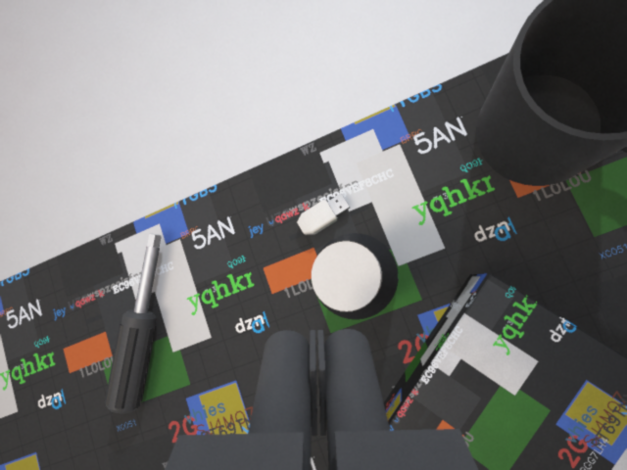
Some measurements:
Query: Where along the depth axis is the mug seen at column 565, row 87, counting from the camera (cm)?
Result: 26.9
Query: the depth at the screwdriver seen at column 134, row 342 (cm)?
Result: 29.5
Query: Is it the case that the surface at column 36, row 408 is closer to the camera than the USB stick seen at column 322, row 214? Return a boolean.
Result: false
